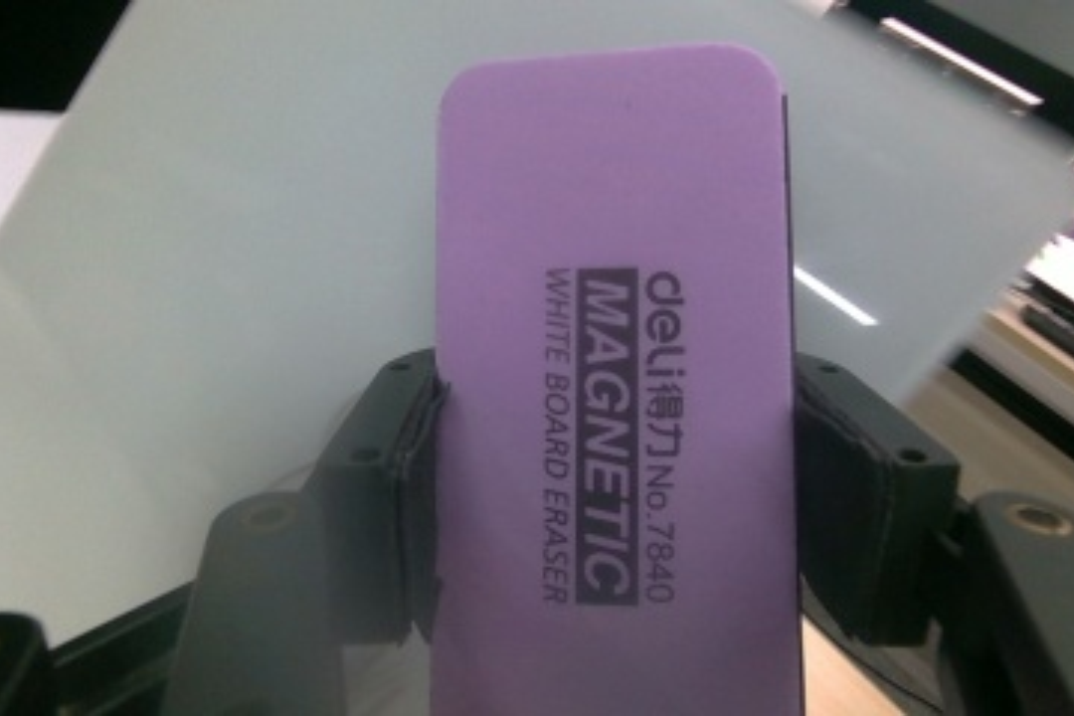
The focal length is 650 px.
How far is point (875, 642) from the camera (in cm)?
7.4
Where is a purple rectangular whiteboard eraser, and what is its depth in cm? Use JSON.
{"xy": [622, 604], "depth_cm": 8.4}
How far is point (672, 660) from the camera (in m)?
0.083
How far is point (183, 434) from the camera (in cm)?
16.2
